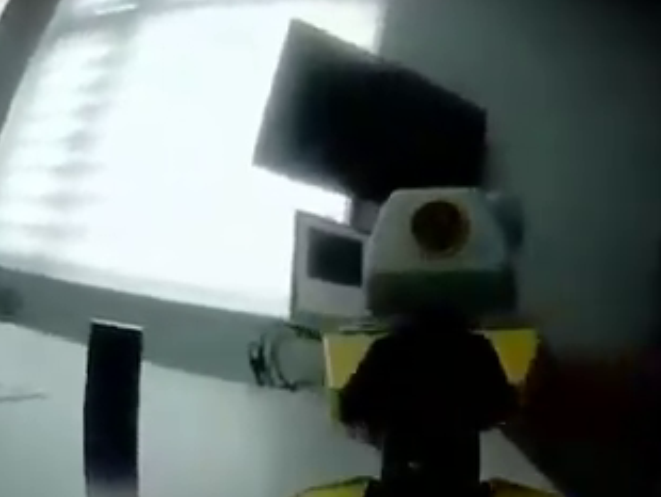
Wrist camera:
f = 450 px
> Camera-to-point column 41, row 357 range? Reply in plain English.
Along the camera's viewing axis, point column 41, row 357 is 66.6 centimetres out.
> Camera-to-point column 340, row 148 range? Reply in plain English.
Along the camera's viewing axis, point column 340, row 148 is 102.8 centimetres out.
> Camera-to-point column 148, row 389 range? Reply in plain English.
Along the camera's viewing axis, point column 148, row 389 is 62.9 centimetres out.
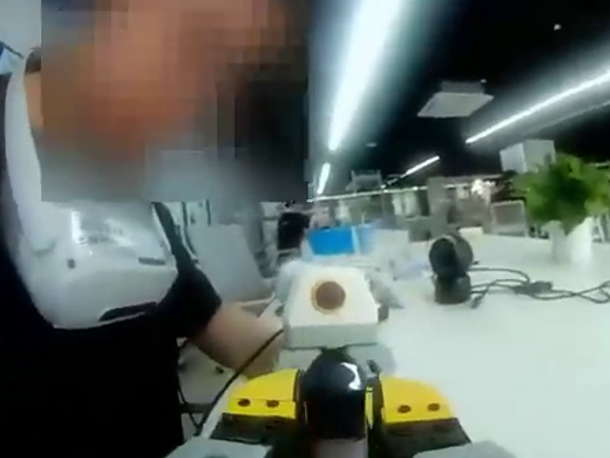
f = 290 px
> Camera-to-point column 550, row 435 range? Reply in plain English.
Along the camera's viewing axis, point column 550, row 435 is 12.6 centimetres out.
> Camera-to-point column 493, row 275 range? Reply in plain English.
Along the camera's viewing axis, point column 493, row 275 is 66.1 centimetres out.
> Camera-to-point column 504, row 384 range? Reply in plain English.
Along the camera's viewing axis, point column 504, row 384 is 22.7 centimetres out.
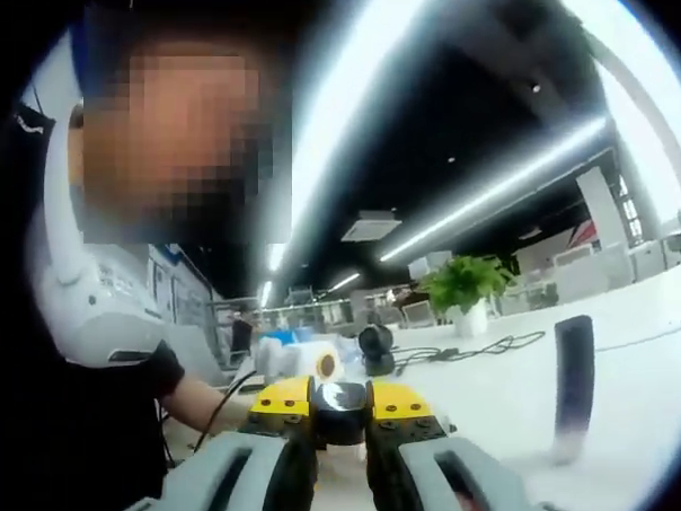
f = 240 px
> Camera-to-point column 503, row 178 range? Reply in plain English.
Along the camera's viewing axis, point column 503, row 178 is 316.9 centimetres out.
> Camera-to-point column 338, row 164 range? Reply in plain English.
Along the camera's viewing axis, point column 338, row 164 is 291.5 centimetres out.
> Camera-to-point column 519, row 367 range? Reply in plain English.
Along the camera's viewing axis, point column 519, row 367 is 31.9 centimetres out.
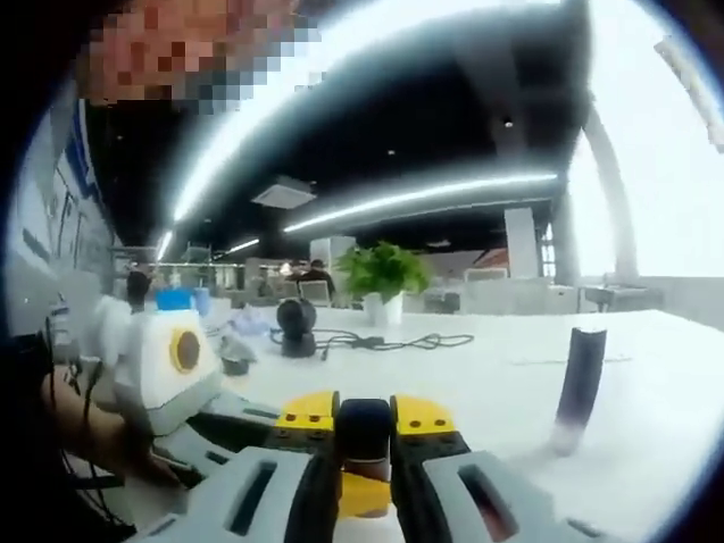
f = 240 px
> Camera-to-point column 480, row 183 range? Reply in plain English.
Along the camera's viewing axis, point column 480, row 183 is 354.3 centimetres out.
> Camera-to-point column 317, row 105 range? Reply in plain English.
Along the camera's viewing axis, point column 317, row 105 is 214.2 centimetres out.
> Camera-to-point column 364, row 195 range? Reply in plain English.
Along the camera's viewing axis, point column 364, row 195 is 440.4 centimetres out.
